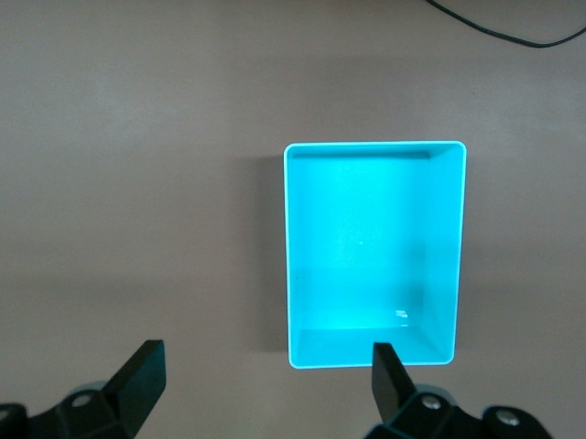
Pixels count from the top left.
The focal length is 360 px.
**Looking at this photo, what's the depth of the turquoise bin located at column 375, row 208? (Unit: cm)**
55.6 cm

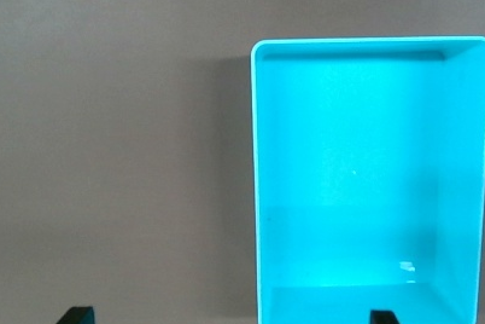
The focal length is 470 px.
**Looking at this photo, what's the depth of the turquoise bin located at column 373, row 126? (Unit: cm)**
55.3 cm

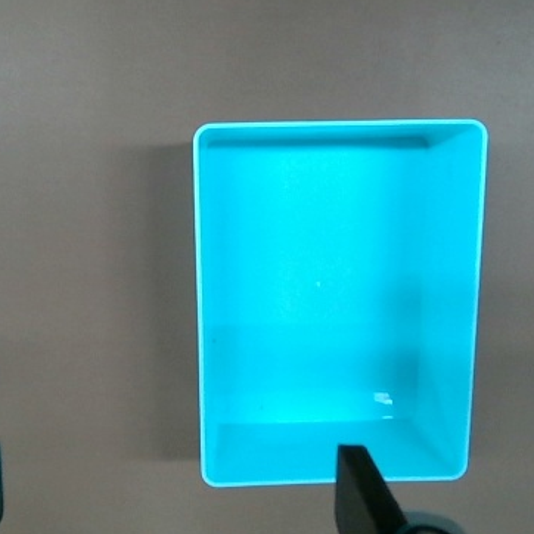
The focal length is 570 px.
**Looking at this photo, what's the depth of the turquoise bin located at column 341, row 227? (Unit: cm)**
55.5 cm

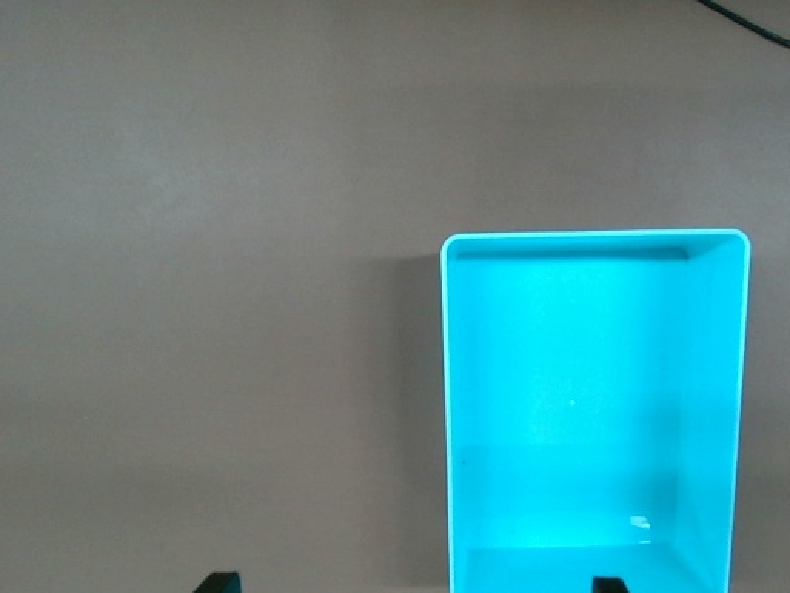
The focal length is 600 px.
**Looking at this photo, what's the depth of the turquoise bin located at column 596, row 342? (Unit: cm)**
55.3 cm

